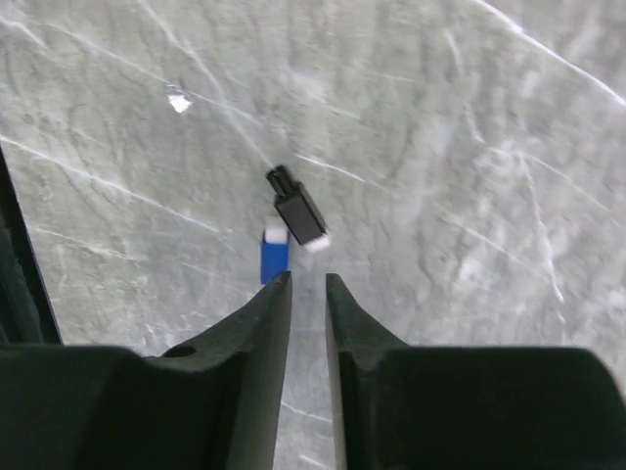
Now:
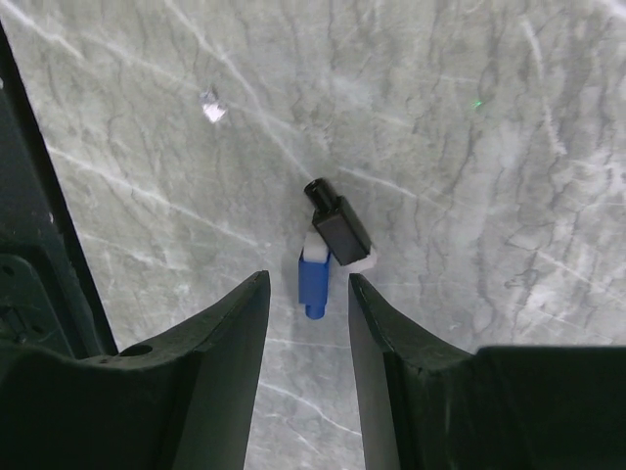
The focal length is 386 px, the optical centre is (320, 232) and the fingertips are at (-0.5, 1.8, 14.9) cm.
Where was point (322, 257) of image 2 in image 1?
[282, 239]
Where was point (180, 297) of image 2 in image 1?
[138, 289]
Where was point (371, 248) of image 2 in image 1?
[326, 229]
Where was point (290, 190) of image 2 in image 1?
[251, 177]
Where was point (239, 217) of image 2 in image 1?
[201, 205]
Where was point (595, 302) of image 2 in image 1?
[511, 269]
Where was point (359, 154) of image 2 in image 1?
[314, 143]
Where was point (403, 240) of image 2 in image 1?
[354, 221]
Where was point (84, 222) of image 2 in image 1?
[36, 215]
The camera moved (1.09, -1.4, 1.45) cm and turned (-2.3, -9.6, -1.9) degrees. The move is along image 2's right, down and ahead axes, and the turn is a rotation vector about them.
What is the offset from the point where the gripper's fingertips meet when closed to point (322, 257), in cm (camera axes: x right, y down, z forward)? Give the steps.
Same point in image 1: (282, 239)
Lens distortion: small
Without the rotation = (282, 239) rotated by (2.3, 9.6, 1.9) degrees = (347, 223)
Shift in y = 223 − 257 = -34 px
Pixels from centre = 223 − 232 = -9 px
Depth = (focal length × move down − pixels from centre × move ahead) ÷ shift = (386 × (-1.4) − (-9) × 1.45) ÷ (-34) = (-540.4 − (-13.05)) ÷ (-34) = -527.35 ÷ (-34) = 15.5 cm
Right of the camera = (x − centre x) × depth ÷ focal length = (322 − 320) × 15.5 ÷ 386 = 0.1 cm
Down from the camera = (y − centre y) × depth ÷ focal length = (257 − 232) × 15.5 ÷ 386 = 1.0 cm
Offset = (right, down, depth) − fingertips = (0.1, 1.0, 15.5) − (-0.5, 1.8, 14.9) = (0.6, -0.8, 0.6) cm
Between the fingers? maybe
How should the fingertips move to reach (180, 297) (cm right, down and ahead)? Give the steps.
Same point in image 1: (138, 289)
Lens distortion: small
Without the rotation = (138, 289) rotated by (2.3, 9.6, 1.9) degrees = (211, 266)
Shift in x = 211 − 180 = 31 px
Pixels from centre = 211 − 320 = -109 px
Depth = (focal length × move right − pixels from centre × move ahead) ÷ shift = (386 × 1.09 − (-109) × 1.45) ÷ 31 = (420.74 − (-158.05)) ÷ 31 = 578.79 ÷ 31 = 18.7 cm
Right of the camera = (x − centre x) × depth ÷ focal length = (180 − 320) × 18.7 ÷ 386 = -6.8 cm
Down from the camera = (y − centre y) × depth ÷ focal length = (297 − 232) × 18.7 ÷ 386 = 3.1 cm
Offset = (right, down, depth) − fingertips = (-6.8, 3.1, 18.7) − (-0.5, 1.8, 14.9) = (-6.3, 1.3, 3.8) cm
Between the fingers? no
